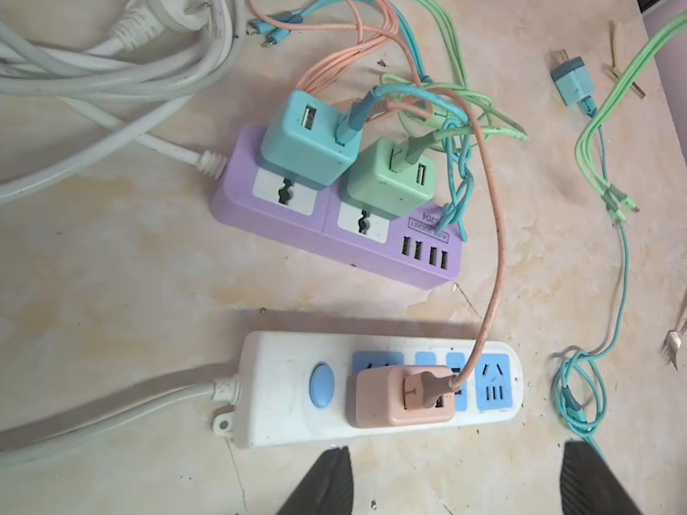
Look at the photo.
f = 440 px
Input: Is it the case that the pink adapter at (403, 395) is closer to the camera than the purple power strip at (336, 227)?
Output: yes
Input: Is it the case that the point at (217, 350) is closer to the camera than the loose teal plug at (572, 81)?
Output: yes
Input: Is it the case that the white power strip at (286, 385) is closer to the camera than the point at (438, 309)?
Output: yes
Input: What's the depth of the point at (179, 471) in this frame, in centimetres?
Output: 24.3 centimetres
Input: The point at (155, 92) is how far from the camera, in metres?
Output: 0.248 metres
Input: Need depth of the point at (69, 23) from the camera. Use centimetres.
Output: 26.5 centimetres
